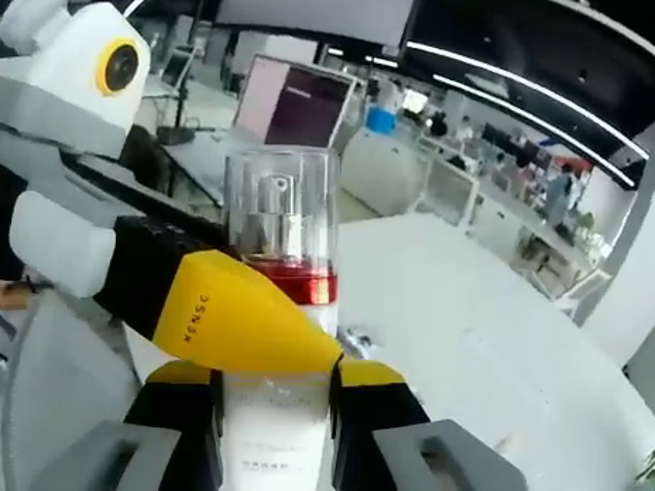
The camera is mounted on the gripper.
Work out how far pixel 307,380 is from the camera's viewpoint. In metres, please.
approximately 0.097 m
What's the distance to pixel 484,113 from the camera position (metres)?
approximately 4.259 m
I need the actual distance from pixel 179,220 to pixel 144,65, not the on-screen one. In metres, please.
approximately 0.082 m
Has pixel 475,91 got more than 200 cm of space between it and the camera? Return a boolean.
true
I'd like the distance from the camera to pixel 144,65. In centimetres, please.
approximately 10.6 cm
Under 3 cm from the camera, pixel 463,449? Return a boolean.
false
